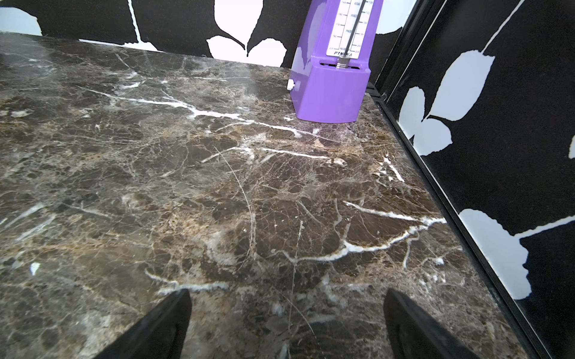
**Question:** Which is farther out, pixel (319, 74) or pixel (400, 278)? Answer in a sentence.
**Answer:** That's pixel (319, 74).

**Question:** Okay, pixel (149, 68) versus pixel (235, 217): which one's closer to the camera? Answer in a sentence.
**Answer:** Pretty sure it's pixel (235, 217).

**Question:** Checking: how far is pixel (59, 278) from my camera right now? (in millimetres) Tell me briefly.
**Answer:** Depth: 136 millimetres.

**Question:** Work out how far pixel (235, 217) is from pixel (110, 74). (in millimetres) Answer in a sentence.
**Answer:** It's about 274 millimetres.

